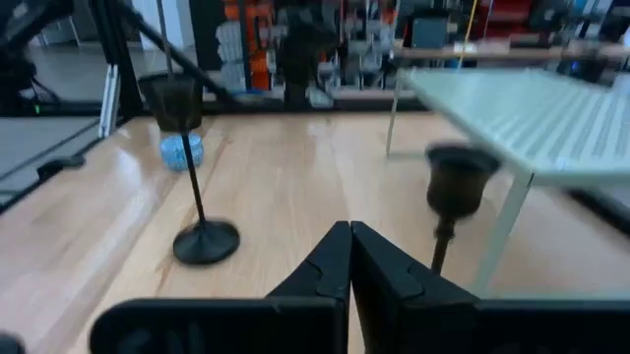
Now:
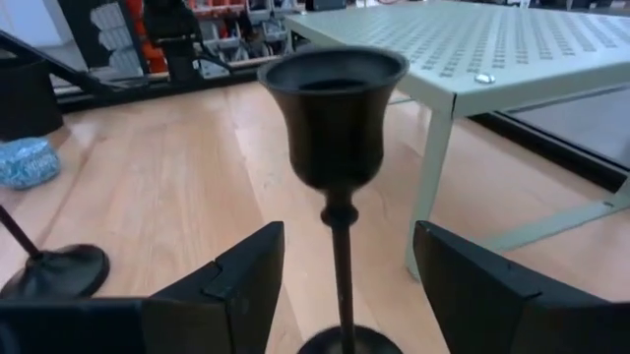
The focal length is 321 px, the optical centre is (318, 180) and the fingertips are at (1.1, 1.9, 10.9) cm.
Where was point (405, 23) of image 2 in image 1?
[503, 96]
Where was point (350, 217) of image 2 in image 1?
[450, 236]
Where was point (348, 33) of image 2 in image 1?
[453, 98]
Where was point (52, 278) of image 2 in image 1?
[206, 241]
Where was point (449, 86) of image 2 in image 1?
[529, 165]
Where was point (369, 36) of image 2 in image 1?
[471, 106]
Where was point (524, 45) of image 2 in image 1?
[606, 137]
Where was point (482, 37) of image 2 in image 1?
[571, 123]
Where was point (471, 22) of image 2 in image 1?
[565, 103]
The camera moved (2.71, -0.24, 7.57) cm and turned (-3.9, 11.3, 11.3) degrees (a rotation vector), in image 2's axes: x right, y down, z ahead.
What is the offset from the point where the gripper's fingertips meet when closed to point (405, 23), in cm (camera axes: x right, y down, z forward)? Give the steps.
In image 1: (503, 96)
Lens distortion: small
Corrected for the turn = (503, 96) rotated by (3.9, -11.3, -11.3) degrees = (410, 53)
Shift in y = 53 - 23 = 30 px
Pixels from centre = 53 - 180 = -127 px
Depth = (focal length * move down - pixels from centre * move ahead) / shift = (321 * (-0.24) - (-127) * 7.57) / 30 = (-77.04 - (-961.39)) / 30 = 884.35 / 30 = 29.5 cm
Right of the camera: about 8.1 cm
Down from the camera: about -14.6 cm
Offset = (right, down, depth) - fingertips = (8.1, -14.6, 29.5) - (1.1, 1.9, 10.9) = (7.0, -16.5, 18.6) cm
Would the fingertips close on that exact spot? no
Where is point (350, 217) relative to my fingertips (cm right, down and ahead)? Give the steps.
In image 1: (450, 236)
Lens distortion: small
Corrected for the turn = (450, 236) rotated by (3.9, -11.3, -11.3) degrees = (386, 192)
Shift in x = 386 - 350 = 36 px
Pixels from centre = 386 - 318 = 68 px
Depth = (focal length * move right - pixels from centre * move ahead) / shift = (321 * 2.71 - 68 * 7.57) / 36 = (869.91 - 514.76) / 36 = 355.15 / 36 = 9.9 cm
Right of the camera = (x - centre x) * depth / focal length = (350 - 318) * 9.9 / 321 = 1.0 cm
Down from the camera = (y - centre y) * depth / focal length = (217 - 180) * 9.9 / 321 = 1.1 cm
Offset = (right, down, depth) - fingertips = (1.0, 1.1, 9.9) - (1.1, 1.9, 10.9) = (-0.1, -0.8, -1.0) cm
Would the fingertips close on that exact spot? maybe
